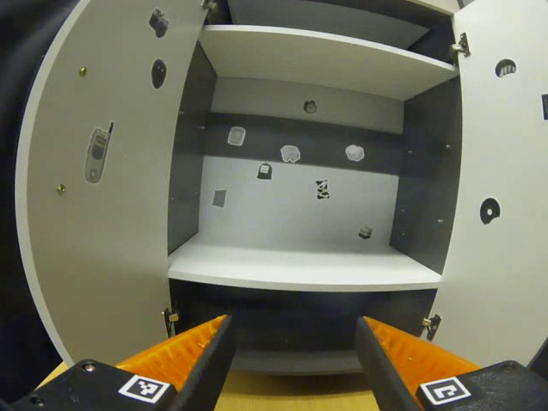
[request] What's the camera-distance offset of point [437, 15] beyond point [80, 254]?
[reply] It's 0.189 meters deeper.
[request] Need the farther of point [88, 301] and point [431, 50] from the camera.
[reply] Point [431, 50] is further away.
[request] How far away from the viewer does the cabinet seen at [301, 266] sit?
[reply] Around 0.438 meters.
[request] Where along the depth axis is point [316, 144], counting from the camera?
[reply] The depth is 0.631 meters.
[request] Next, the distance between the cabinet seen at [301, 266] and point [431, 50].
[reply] 0.602 meters
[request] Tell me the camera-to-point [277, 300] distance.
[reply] Its depth is about 0.602 meters.
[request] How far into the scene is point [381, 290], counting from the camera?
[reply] It's about 0.371 meters away.
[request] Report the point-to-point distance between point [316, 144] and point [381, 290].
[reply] Around 0.410 meters.
